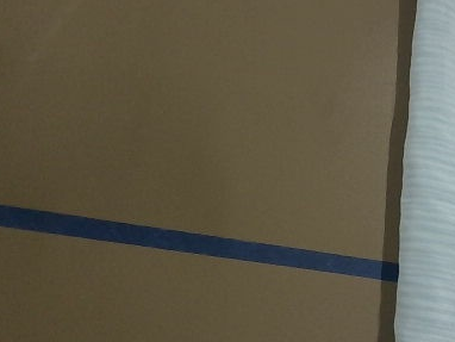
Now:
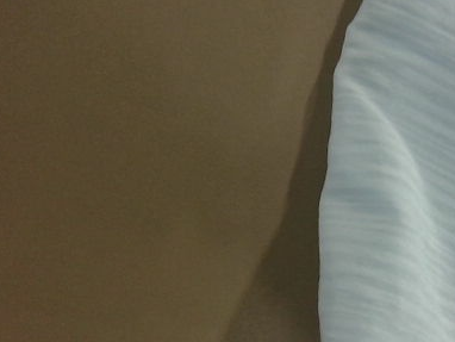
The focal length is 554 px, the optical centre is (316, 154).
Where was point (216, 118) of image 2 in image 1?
out of view
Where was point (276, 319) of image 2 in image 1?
out of view
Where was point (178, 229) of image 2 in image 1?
out of view
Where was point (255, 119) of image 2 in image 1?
out of view
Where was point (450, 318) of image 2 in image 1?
out of view
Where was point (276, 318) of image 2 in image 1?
out of view
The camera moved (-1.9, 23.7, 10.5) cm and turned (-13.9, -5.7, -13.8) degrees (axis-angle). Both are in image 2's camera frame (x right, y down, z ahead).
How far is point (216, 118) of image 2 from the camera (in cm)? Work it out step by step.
In image 1: out of view, so can't triangulate
Depth by eye ≈ 18.0 cm
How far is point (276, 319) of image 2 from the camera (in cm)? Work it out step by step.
In image 1: out of view, so can't triangulate
Depth by eye ≈ 18.5 cm
